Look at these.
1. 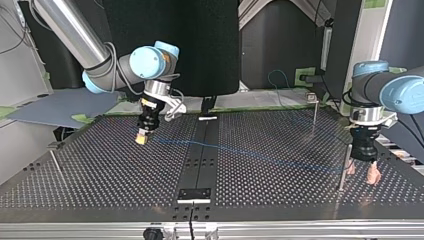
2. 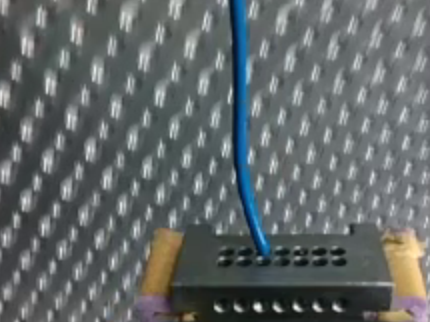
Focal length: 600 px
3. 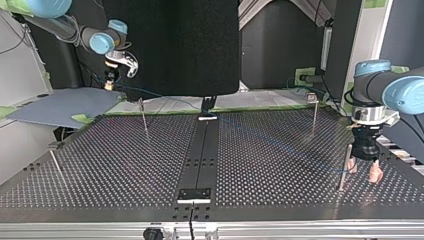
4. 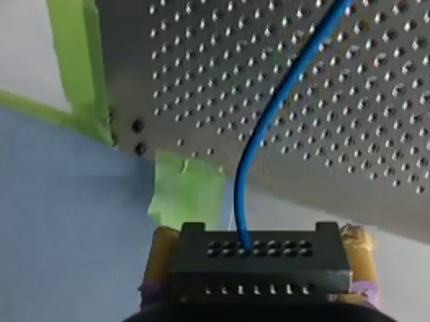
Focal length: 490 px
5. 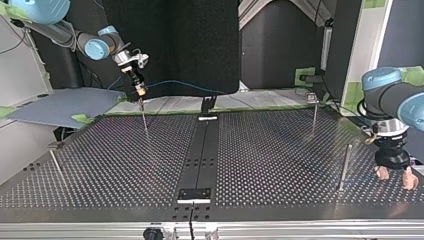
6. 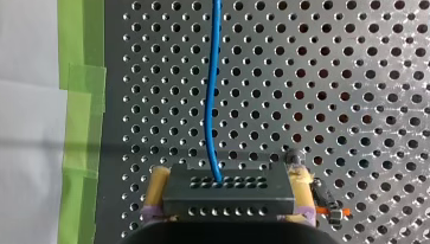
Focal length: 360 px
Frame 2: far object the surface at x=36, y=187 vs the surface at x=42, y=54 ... surface at x=36, y=187
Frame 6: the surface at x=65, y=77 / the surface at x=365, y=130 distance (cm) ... 30
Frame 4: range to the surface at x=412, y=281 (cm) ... 50
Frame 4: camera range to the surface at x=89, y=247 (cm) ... 64
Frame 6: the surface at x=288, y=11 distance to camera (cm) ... 33
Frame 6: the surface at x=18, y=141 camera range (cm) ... 39
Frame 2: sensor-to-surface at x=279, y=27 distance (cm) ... 25
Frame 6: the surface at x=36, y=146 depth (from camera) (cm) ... 39
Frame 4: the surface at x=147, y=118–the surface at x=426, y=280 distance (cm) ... 33
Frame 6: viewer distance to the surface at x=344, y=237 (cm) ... 33
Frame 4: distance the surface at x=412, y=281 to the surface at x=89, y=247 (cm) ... 39
